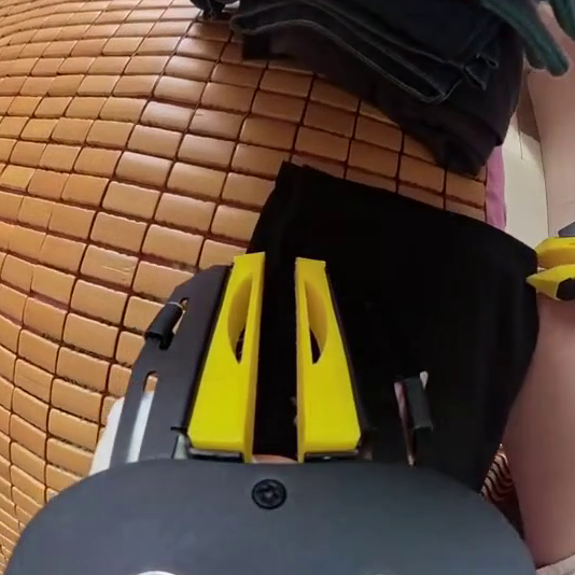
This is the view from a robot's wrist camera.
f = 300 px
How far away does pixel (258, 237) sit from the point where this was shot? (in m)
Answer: About 0.230 m from the camera.
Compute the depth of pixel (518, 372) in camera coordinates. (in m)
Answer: Roughly 0.222 m.
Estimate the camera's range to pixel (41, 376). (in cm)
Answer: Pixel (41, 376) sits about 20.9 cm away.
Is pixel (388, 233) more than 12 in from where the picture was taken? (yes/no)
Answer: no
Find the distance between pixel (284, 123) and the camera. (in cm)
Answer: Approximately 25.0 cm.
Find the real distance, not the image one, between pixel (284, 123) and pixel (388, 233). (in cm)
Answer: About 13.6 cm, straight-line.
